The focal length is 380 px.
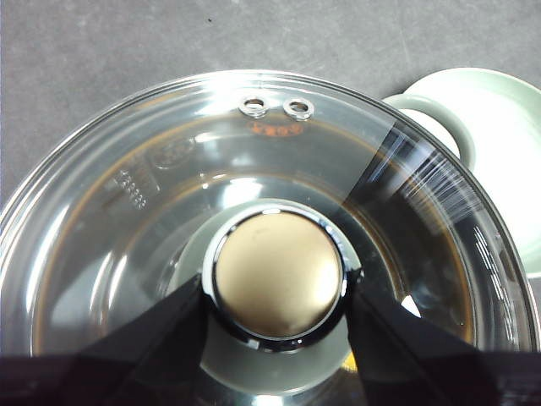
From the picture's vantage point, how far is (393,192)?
22.3 cm

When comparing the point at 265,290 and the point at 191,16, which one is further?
the point at 191,16

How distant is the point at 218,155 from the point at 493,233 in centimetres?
15.3

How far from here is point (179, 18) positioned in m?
0.41

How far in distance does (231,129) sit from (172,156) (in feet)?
0.12

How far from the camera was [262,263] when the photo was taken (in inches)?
4.35

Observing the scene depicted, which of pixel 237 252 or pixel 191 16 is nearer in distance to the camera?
pixel 237 252

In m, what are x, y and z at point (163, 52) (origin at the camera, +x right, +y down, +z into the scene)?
(-0.114, -0.152, 0.388)

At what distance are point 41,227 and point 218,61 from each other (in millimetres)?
262

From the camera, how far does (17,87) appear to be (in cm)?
35.9

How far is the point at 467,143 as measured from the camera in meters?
0.24

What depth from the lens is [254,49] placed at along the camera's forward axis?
40.0 cm

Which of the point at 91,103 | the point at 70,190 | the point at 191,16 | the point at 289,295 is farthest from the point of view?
the point at 191,16

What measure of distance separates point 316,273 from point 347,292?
1.4 centimetres

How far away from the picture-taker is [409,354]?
7.9 centimetres

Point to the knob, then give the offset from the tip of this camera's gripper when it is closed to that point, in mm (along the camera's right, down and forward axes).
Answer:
(278, 280), offset (1, -5, -24)

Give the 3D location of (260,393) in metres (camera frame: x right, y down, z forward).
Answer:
(-0.005, 0.058, 0.119)

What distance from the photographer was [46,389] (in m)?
0.05
